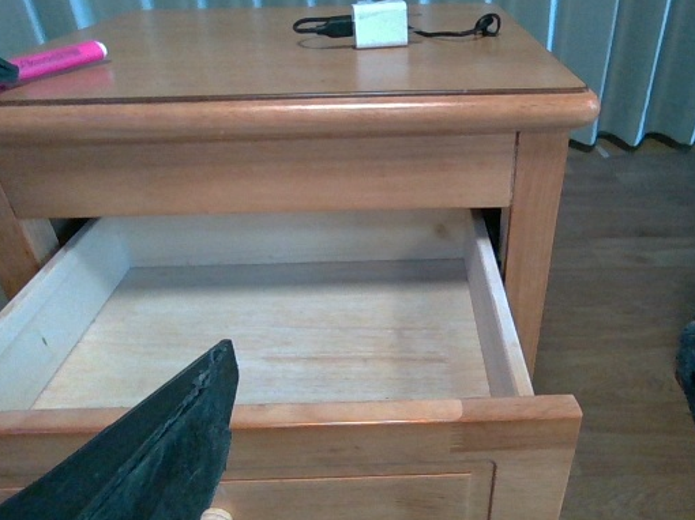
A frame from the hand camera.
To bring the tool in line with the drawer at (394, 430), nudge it left.
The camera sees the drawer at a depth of 0.25 m.
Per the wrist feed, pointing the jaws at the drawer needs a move down.
